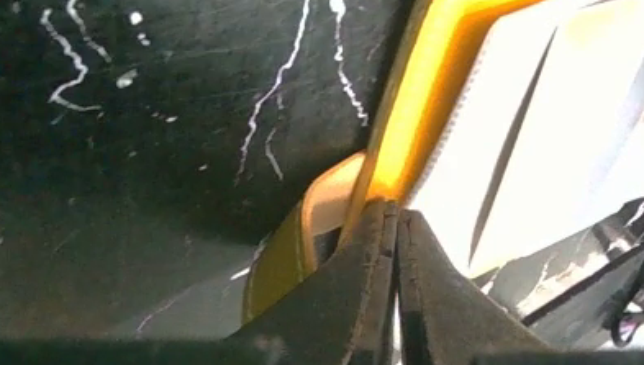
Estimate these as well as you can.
What's the depth of the spot at pixel 249,198 in this frame? I need it in cm.
Answer: 12.9 cm
From the camera's point of view, which is nearer: the spot at pixel 335,218 or the spot at pixel 202,54?
Answer: The spot at pixel 202,54
nearer the camera? the spot at pixel 20,40 or the spot at pixel 20,334
Answer: The spot at pixel 20,40
